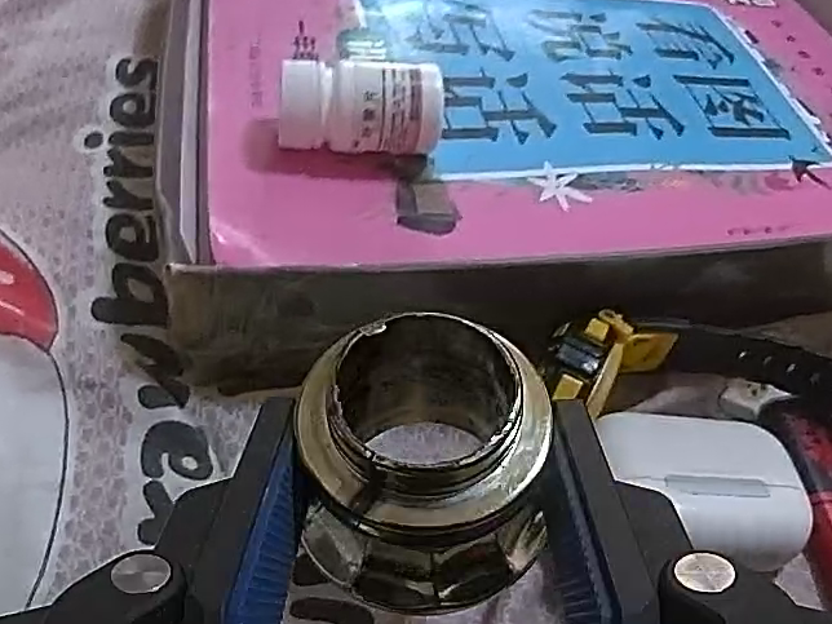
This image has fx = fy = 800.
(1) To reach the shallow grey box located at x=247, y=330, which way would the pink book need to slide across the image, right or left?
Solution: left
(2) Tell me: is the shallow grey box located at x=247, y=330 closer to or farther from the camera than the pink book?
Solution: closer
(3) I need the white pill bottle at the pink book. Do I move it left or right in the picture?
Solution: right
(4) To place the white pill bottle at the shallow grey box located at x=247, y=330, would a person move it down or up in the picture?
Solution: down
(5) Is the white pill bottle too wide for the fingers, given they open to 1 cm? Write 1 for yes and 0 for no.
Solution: 1
